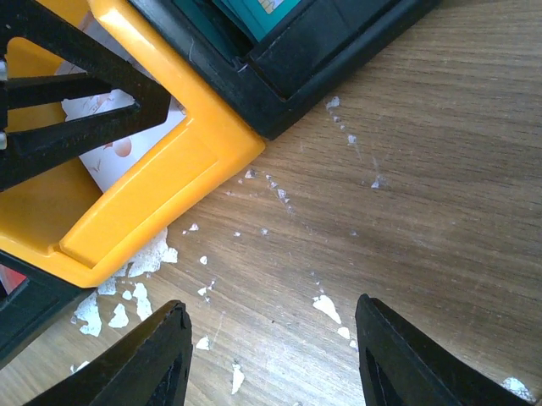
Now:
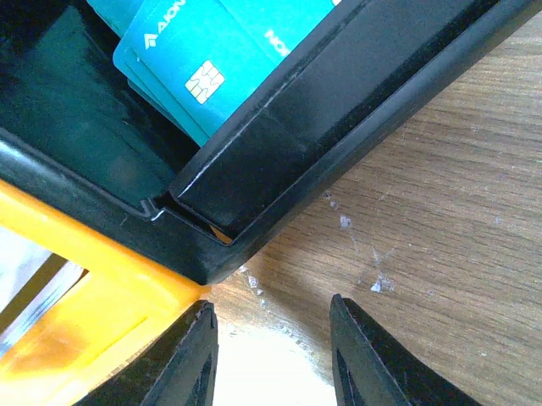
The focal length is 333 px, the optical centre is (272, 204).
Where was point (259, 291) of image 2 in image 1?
[286, 199]
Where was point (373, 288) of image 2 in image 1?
[372, 186]
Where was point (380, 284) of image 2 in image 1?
[378, 182]
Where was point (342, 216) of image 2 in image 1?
[349, 136]
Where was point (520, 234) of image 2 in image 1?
[478, 133]
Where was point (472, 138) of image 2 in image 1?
[444, 67]
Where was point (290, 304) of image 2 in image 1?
[311, 206]
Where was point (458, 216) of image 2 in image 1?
[434, 125]
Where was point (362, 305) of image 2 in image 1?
[364, 199]
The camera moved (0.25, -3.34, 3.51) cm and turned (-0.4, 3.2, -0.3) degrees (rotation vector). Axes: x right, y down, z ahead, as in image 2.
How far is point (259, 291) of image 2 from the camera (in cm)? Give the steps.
Match in image 1: (286, 199)
Lens distortion: small
Corrected for the turn = (286, 199) rotated by (0.4, -3.2, 0.3) degrees = (267, 197)
Disparity in y = 197 − 291 = -94 px
Pixels from centre = 197 − 204 = -7 px
Depth = (focal length × move down − pixels from centre × move ahead) ÷ disparity = (333 × (-3.34) − (-7) × 3.51) ÷ (-94) = (-1112.22 − (-24.57)) ÷ (-94) = -1087.65 ÷ (-94) = 11.6 cm
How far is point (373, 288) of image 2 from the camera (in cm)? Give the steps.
Match in image 1: (372, 186)
Lens distortion: small
Corrected for the turn = (372, 186) rotated by (0.4, -3.2, 0.3) degrees = (352, 184)
Disparity in y = 184 − 288 = -104 px
Pixels from centre = 184 − 204 = -20 px
Depth = (focal length × move down − pixels from centre × move ahead) ÷ disparity = (333 × (-3.34) − (-20) × 3.51) ÷ (-104) = (-1112.22 − (-70.2)) ÷ (-104) = -1042.02 ÷ (-104) = 10.0 cm
